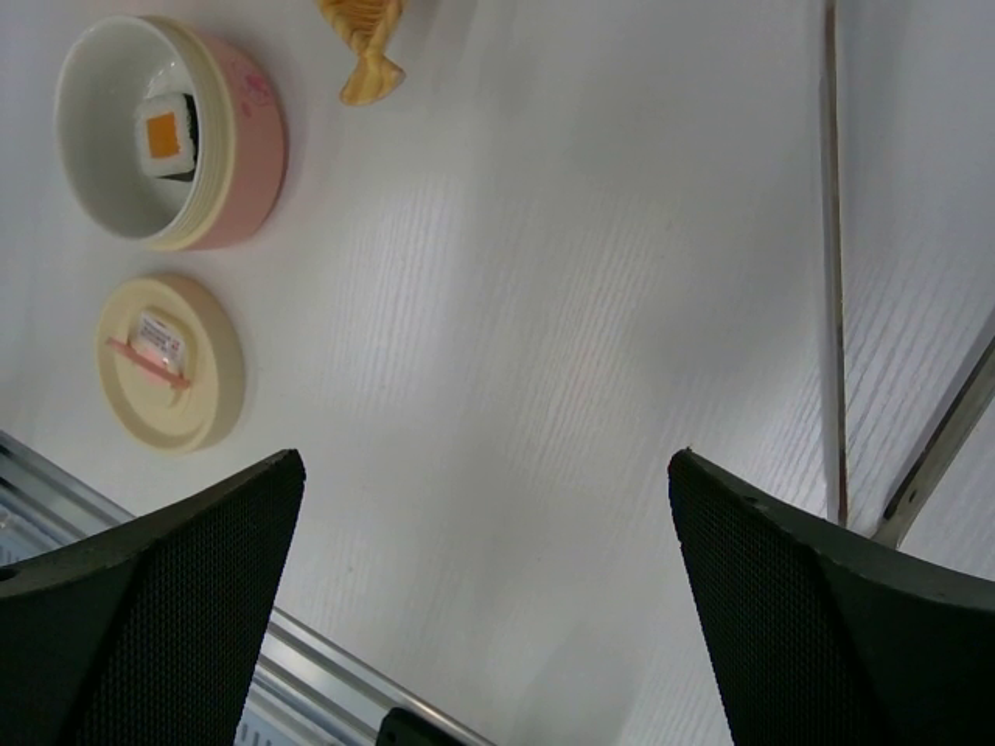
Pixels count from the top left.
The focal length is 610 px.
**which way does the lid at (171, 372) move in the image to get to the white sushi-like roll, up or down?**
up

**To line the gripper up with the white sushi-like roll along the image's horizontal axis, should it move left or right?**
left

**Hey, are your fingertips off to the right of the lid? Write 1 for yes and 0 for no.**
1

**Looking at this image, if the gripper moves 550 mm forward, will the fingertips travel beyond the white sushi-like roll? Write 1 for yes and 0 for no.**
1

